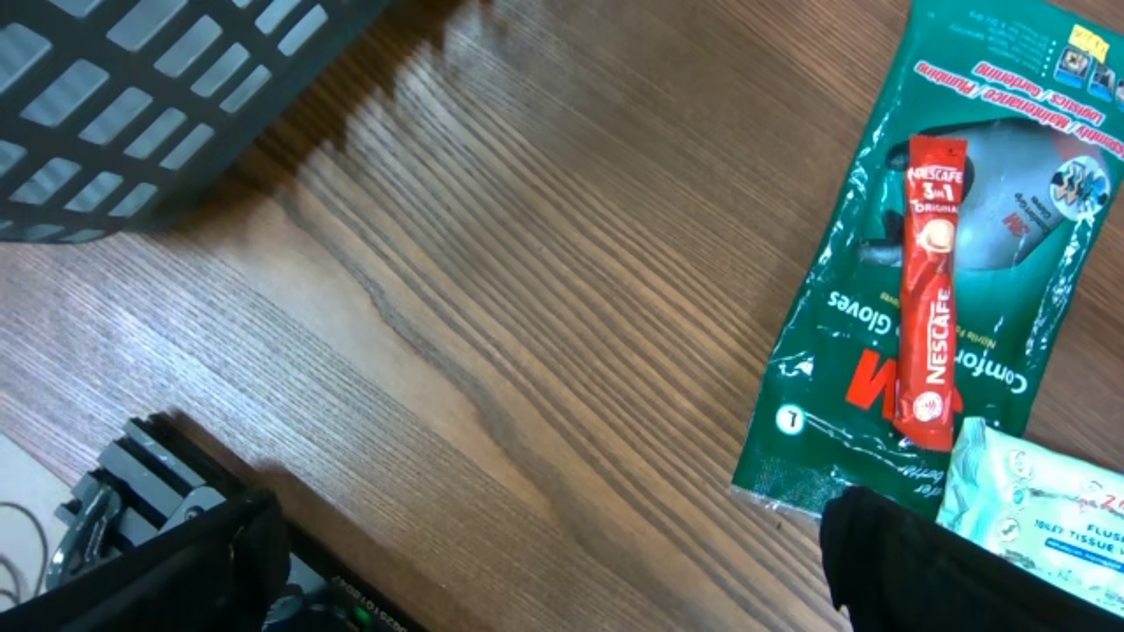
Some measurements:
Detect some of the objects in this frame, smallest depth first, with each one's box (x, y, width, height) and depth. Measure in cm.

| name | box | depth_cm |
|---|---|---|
| gray plastic basket | [0, 0, 388, 242] | 20.4 |
| white tissue packet | [936, 418, 188, 198] | 26.7 |
| red coffee stick packet | [894, 135, 74, 316] | 28.1 |
| green glove package | [734, 0, 390, 516] | 28.6 |

